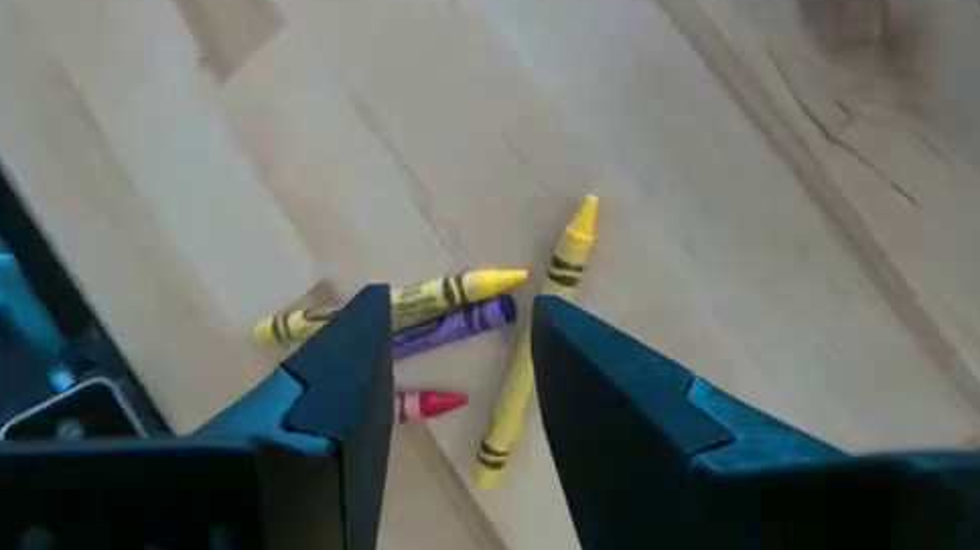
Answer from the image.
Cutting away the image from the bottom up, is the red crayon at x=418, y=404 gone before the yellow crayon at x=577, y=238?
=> Yes.
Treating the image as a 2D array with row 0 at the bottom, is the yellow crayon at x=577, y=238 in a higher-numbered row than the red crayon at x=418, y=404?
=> Yes.
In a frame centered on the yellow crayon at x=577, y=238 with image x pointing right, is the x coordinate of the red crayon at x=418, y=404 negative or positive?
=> Negative.
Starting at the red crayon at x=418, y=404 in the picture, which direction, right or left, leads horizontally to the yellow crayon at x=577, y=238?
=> Right.
